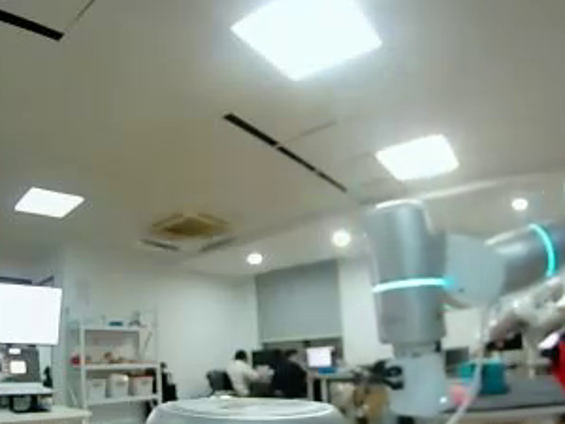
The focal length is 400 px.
Relative to the camera, is the point at (123, 23) farther off than the point at (356, 215)? Reply YES or NO.

NO

Depth reading at the point at (162, 259) (feet)?

around 18.7 ft

Estimate how far from the lens the point at (324, 277) is. Give it in feet.

around 19.4 ft

What is the depth value of the point at (121, 212) (feet)?

around 13.3 ft

Can you tell me whether the point at (16, 266) or the point at (183, 85) is closer to the camera?

the point at (183, 85)

What distance separates the point at (123, 23) from the point at (162, 259) (feet)?

around 14.3 ft

I need the actual distance from the point at (356, 215) to the point at (183, 85), not the on-screen one. Give it in feet.

around 9.3 ft

